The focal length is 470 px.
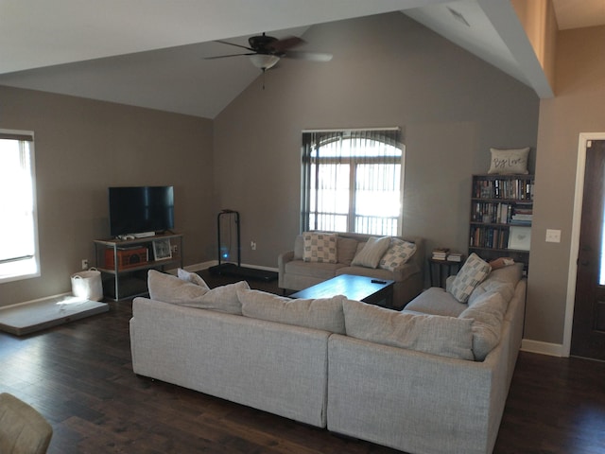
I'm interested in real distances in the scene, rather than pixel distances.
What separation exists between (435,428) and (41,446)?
2049 mm

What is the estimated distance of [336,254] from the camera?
6.57 metres

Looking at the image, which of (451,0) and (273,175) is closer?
(451,0)

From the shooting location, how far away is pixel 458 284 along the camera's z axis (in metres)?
4.62

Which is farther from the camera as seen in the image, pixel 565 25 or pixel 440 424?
pixel 565 25

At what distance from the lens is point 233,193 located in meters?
8.23

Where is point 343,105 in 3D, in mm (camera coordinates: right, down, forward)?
(617, -1823, 7000)

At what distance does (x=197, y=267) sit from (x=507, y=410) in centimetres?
579

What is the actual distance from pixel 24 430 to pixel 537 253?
171 inches

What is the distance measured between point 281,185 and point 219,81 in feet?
6.22

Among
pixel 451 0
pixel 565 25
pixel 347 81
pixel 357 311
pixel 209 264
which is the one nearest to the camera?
pixel 451 0

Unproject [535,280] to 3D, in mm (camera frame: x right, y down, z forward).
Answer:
(2243, 514, 4488)

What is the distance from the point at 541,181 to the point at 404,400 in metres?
2.74

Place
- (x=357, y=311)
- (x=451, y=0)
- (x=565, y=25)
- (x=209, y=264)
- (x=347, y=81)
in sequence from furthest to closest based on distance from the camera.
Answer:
(x=209, y=264)
(x=347, y=81)
(x=565, y=25)
(x=357, y=311)
(x=451, y=0)

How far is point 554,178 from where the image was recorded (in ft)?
14.1

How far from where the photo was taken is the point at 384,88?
6637 millimetres

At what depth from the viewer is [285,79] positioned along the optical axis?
746 cm

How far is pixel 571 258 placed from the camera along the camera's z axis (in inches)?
170

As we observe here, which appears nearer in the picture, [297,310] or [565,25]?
[297,310]

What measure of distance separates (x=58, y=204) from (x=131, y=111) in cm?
177

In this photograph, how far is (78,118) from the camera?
6109 mm

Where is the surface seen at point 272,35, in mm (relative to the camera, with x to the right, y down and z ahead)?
(-410, -2636, 6422)

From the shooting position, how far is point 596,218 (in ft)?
13.7
